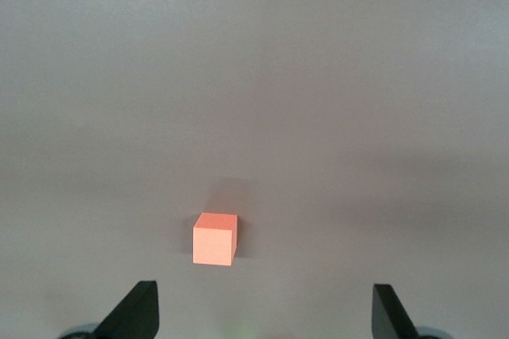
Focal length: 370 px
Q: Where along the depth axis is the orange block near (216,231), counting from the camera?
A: 22.2 in.
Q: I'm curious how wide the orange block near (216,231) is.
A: 2.6 in.
